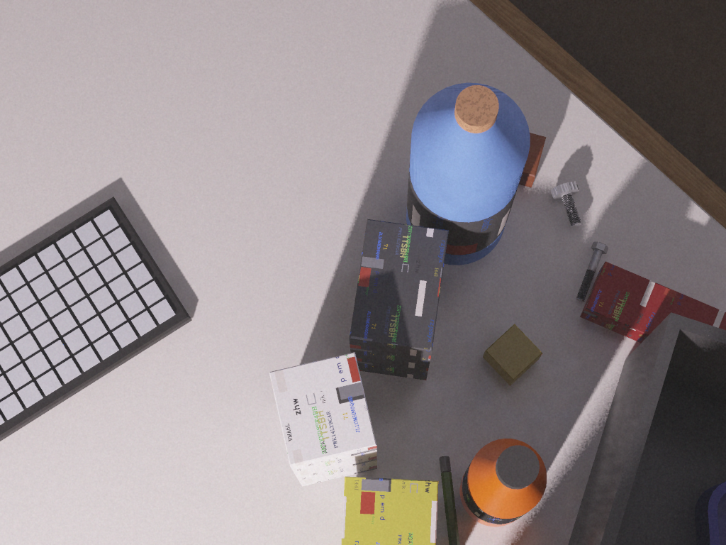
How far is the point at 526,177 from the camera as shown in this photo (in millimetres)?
1373

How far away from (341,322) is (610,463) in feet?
0.930

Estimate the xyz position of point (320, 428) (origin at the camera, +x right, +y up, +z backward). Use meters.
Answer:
(-0.032, -0.115, -1.163)

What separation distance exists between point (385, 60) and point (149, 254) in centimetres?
27.5

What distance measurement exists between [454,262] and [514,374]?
4.55 inches

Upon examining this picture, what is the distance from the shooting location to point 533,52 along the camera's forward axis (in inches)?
92.59

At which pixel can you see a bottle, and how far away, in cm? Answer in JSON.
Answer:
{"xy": [503, 482], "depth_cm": 112.5}

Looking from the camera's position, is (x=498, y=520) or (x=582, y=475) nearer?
(x=498, y=520)

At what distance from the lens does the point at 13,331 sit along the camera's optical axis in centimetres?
135.9

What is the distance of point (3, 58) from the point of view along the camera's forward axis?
143.0 cm

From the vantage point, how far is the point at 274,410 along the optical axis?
136.0 centimetres

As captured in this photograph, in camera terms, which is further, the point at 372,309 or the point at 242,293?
the point at 242,293

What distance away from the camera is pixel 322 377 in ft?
3.843

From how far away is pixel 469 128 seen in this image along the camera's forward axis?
1095 millimetres

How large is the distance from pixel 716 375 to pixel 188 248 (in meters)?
0.467

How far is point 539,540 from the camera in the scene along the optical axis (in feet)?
4.377

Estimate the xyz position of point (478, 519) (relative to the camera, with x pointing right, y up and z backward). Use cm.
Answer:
(9.7, -20.6, -131.3)
